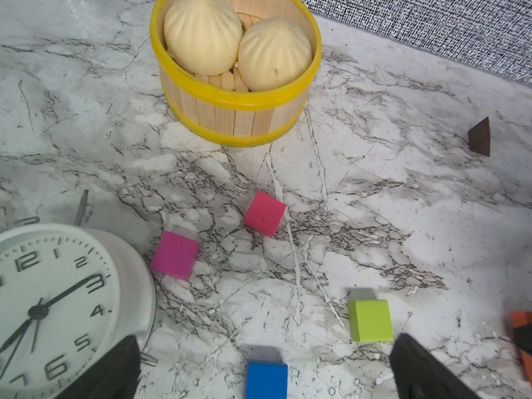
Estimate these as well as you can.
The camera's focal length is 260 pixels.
Going straight to the pink cube at pixel (175, 255) from the white clock, does the wrist move toward the image's left or right side? Answer in JSON.
=> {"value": "right"}
If the photo were rotated 90 degrees clockwise, would the pink cube at pixel (175, 255) appear below or above the white clock? Answer in JSON.
=> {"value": "below"}
